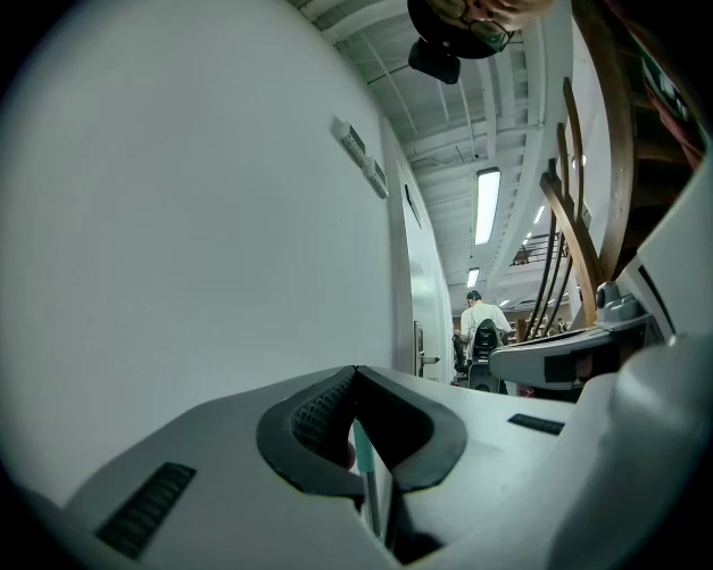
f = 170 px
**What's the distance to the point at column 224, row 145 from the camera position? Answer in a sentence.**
Along the camera's viewing axis, the point at column 224, row 145 is 0.100 m out.

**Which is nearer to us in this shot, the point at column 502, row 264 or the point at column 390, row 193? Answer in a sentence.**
Of the point at column 502, row 264 and the point at column 390, row 193, the shallower in depth is the point at column 390, row 193.

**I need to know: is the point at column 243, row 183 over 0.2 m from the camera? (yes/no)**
no

